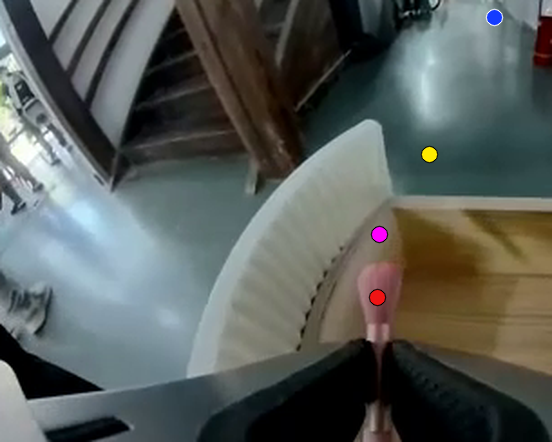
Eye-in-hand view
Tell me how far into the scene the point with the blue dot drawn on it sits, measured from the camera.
1696 mm.
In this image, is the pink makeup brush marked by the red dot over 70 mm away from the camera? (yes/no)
Yes.
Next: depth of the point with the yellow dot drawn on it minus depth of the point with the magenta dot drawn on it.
592 mm.
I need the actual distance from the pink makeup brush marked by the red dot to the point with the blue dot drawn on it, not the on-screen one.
3292 mm.
